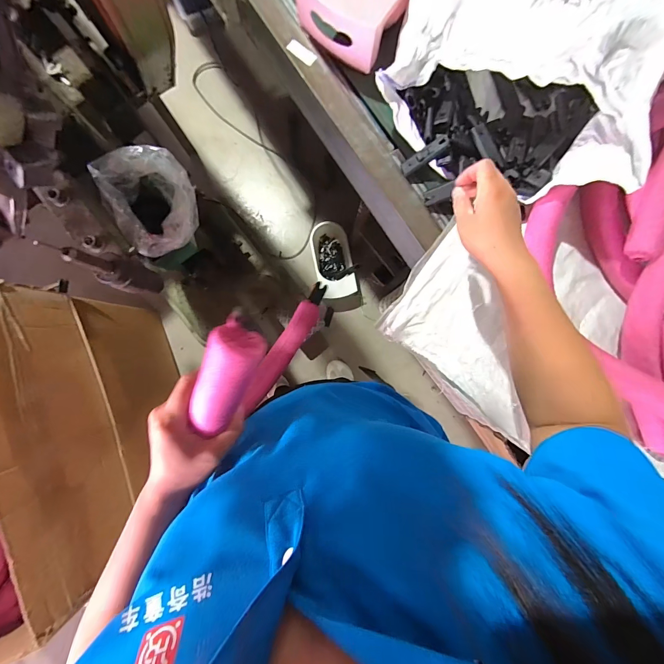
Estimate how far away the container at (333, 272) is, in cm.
136.1
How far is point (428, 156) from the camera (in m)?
0.54
